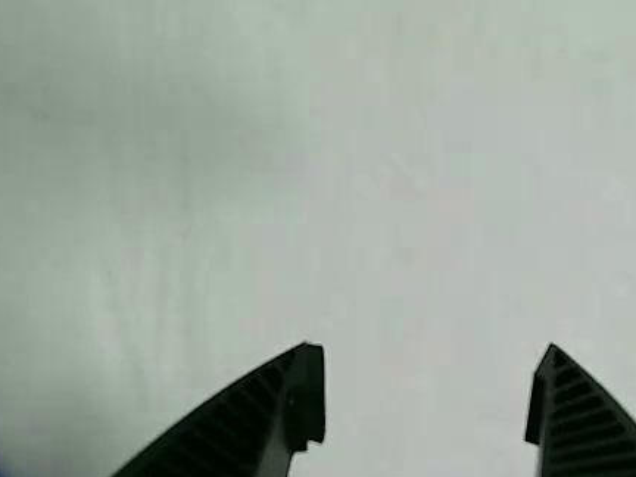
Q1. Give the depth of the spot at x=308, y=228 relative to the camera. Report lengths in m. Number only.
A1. 0.209

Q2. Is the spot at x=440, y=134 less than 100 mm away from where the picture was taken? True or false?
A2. False.

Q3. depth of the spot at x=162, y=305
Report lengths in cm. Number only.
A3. 21.5

